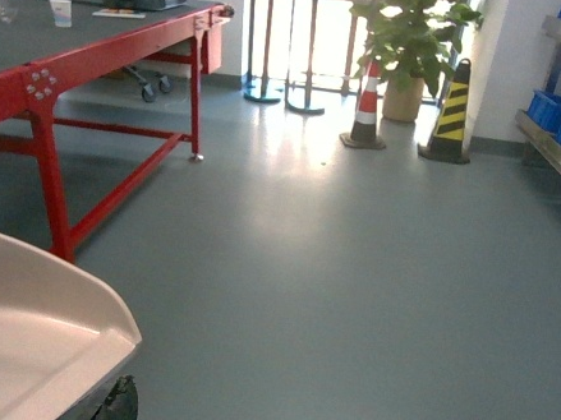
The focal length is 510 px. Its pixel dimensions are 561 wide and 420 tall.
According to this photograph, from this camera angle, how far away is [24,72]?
131.7cm

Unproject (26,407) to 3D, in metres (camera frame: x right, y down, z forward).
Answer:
(-0.120, 0.094, 0.240)

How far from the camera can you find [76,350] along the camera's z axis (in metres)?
0.287

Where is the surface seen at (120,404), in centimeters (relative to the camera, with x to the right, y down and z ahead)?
(-3.0, 3.7, 9.6)

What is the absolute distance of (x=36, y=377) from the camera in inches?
10.59

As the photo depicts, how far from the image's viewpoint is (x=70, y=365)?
263 mm

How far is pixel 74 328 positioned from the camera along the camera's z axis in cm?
30.2

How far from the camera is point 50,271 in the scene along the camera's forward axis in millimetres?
304

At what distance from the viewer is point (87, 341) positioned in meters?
0.294

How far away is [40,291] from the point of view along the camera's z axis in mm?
307

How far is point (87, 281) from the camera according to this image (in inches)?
11.76
